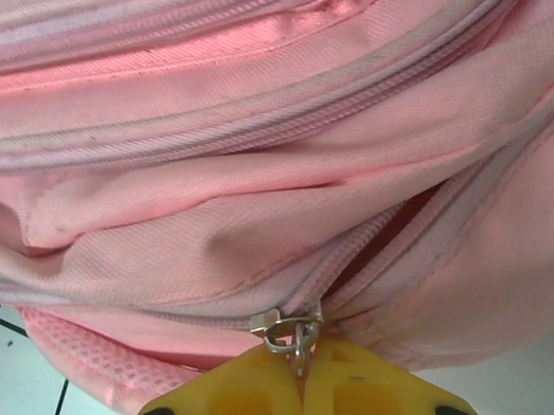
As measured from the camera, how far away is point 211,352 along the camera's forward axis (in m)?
0.155

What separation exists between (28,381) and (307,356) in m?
0.277

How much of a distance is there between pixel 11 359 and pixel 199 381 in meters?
0.292

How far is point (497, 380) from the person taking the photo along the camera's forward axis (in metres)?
0.149

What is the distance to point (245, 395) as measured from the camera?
71mm

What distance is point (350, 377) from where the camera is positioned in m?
0.071

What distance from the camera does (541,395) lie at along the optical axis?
5.55 inches

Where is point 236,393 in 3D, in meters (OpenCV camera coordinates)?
(-0.007, 0.031, 0.071)

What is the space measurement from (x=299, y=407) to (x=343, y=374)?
13 millimetres

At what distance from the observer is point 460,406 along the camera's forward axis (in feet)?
0.203

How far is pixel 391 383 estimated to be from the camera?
0.226ft

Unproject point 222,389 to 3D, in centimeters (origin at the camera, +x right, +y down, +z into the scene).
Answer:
(-0.9, 3.0, 7.0)

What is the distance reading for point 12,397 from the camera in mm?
285

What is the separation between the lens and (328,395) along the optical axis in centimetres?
6.7

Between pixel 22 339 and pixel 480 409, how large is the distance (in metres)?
0.291

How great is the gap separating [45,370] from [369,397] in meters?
0.273

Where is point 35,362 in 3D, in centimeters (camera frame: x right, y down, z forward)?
(-16.0, 10.3, 28.1)
